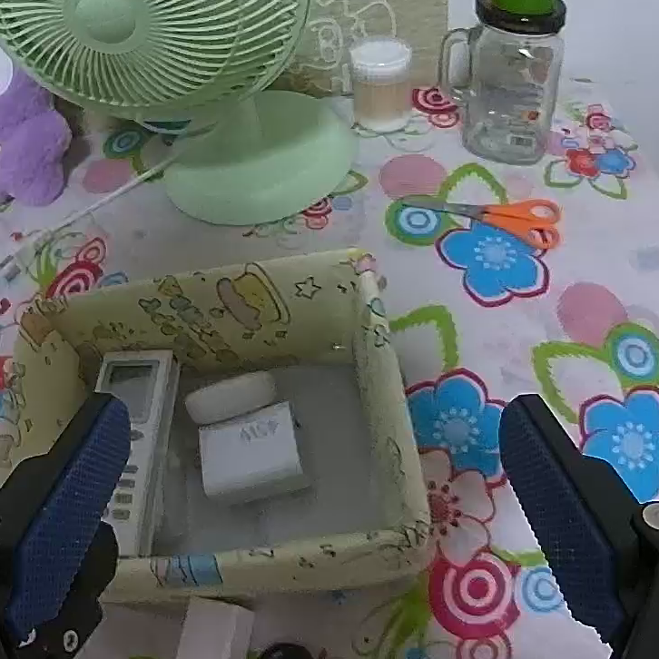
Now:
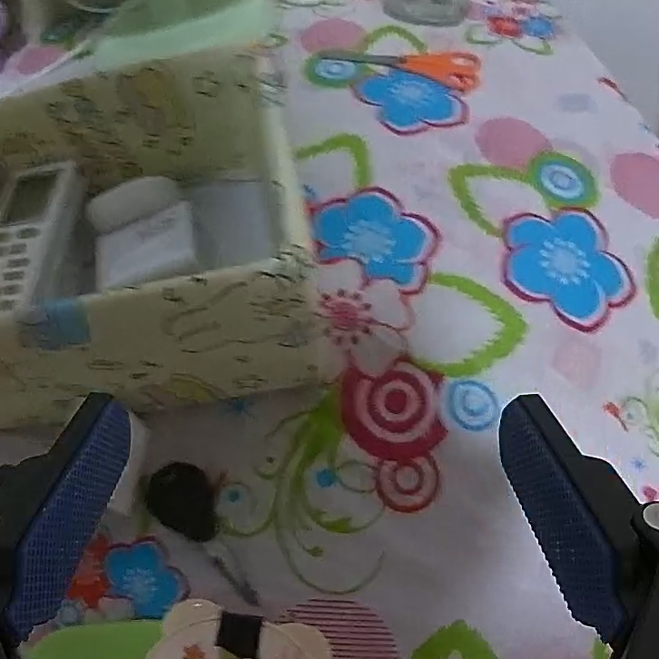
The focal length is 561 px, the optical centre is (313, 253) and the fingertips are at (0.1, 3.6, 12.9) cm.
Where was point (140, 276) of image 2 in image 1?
[246, 482]
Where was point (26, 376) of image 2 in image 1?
[154, 592]
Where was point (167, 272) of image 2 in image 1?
[273, 484]
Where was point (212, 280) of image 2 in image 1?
[341, 550]
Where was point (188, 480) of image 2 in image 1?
[294, 658]
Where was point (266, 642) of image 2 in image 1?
out of view
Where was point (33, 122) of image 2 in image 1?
[125, 313]
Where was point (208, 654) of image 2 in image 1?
out of view
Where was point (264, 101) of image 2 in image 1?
[376, 337]
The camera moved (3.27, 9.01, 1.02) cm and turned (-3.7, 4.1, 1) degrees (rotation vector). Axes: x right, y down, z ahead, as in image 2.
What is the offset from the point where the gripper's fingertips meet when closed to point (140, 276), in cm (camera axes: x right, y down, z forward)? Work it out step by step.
Match in image 1: (246, 482)
Lens distortion: too large to triangulate
Depth ≈ 26.9 cm
Right of the camera ≈ -8.6 cm
Down from the camera ≈ 1.2 cm
From the fingertips = (right, down, depth) − fingertips = (-8.6, 1.2, 26.9) − (0.1, 3.6, 12.9) = (-8.7, -2.4, 14.0) cm
Between the fingers? no
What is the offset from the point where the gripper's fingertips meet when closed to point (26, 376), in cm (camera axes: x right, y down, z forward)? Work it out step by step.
Match in image 1: (154, 592)
Lens distortion: too large to triangulate
Depth ≈ 20.5 cm
Right of the camera ≈ -11.8 cm
Down from the camera ≈ 5.1 cm
From the fingertips = (right, down, depth) − fingertips = (-11.8, 5.1, 20.5) − (0.1, 3.6, 12.9) = (-11.9, 1.5, 7.6) cm
Between the fingers? no
